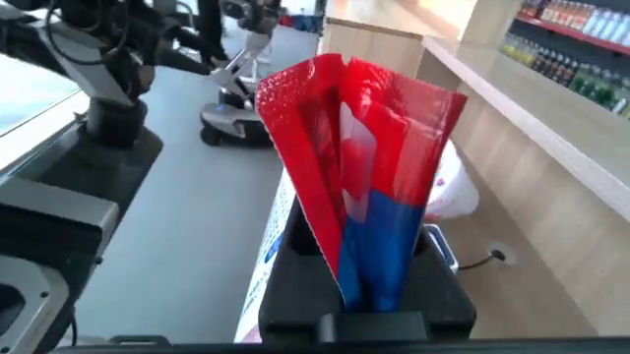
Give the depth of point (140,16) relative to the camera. 46.0 centimetres
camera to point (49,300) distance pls 29.2 centimetres
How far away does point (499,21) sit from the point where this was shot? 89.3 centimetres
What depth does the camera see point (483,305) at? 49.8 centimetres
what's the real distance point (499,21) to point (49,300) 112.0 centimetres
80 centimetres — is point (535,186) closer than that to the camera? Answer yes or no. Yes
